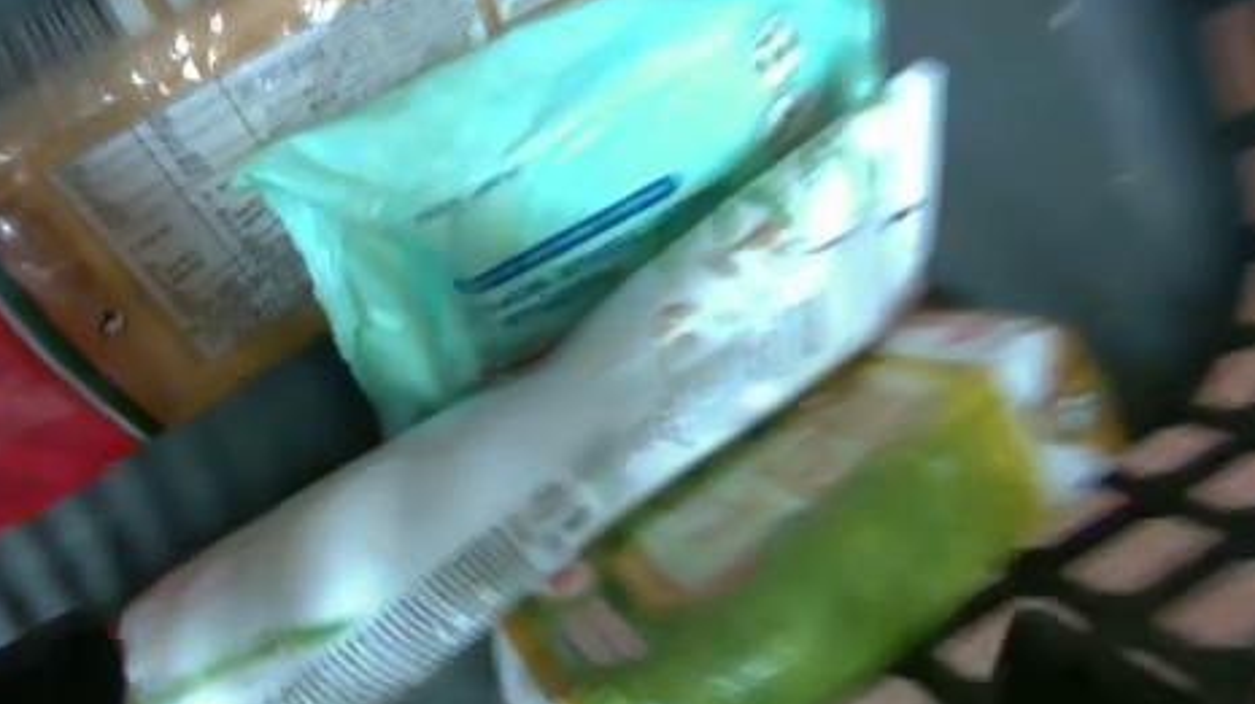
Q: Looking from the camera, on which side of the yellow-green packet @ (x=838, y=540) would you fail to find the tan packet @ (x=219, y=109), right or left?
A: right
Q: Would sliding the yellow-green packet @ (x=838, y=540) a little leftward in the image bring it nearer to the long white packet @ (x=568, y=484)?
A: yes
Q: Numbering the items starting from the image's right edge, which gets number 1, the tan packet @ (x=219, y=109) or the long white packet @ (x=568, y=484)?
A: the long white packet
